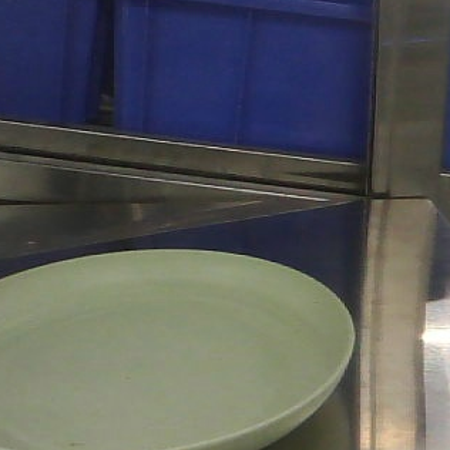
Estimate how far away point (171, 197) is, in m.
0.69
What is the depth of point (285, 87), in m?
0.72
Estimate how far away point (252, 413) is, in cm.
33.1
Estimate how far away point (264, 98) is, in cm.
72.6
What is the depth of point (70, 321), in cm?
42.5
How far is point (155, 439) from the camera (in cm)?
31.3
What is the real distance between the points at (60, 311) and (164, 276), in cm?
7.1
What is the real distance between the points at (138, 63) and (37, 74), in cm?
13.5
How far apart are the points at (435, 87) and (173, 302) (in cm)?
35.0
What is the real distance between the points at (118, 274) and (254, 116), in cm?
34.1
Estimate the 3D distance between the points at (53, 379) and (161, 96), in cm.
44.3
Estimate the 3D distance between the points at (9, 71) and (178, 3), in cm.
21.5
